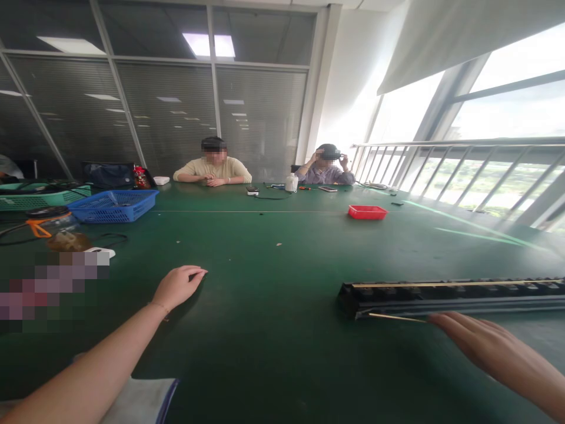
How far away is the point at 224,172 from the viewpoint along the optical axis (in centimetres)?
163.6

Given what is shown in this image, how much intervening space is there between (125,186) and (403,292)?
1.633 m

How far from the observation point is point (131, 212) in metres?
0.681

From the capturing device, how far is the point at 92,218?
26.05 inches

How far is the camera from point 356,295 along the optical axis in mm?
345

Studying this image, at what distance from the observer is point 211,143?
1.438 meters

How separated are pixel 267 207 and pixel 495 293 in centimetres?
80.1

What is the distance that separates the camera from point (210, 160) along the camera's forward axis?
1536 mm

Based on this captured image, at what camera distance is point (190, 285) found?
1.155 feet

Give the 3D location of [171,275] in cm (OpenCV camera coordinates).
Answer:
(-23.0, 17.6, 35.7)

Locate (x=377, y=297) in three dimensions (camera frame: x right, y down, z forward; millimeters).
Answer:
(173, 211, 359)

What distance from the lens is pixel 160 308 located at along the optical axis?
0.288m

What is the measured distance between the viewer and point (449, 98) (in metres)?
1.578

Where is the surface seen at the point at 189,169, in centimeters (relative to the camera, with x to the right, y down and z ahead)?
(-80.8, -48.7, 153.0)
